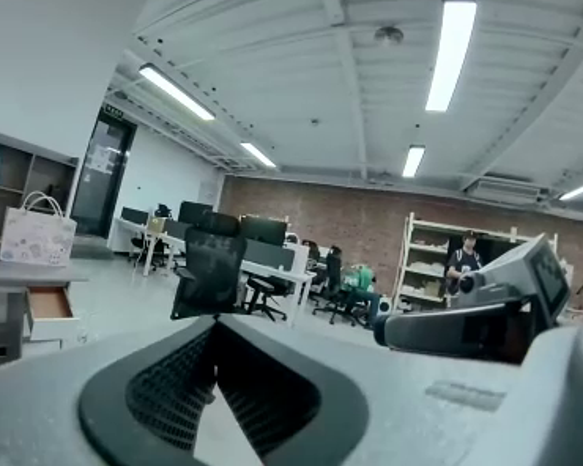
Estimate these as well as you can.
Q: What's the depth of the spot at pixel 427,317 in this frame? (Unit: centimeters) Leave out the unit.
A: 17.0
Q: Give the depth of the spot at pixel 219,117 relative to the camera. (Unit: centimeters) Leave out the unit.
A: 329.7
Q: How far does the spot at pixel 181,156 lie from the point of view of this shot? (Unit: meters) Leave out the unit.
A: 4.716
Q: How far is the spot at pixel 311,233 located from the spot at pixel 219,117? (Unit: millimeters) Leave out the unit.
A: 3201
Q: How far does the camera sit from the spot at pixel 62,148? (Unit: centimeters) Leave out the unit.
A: 88.2
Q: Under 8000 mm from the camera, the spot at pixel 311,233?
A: Yes.
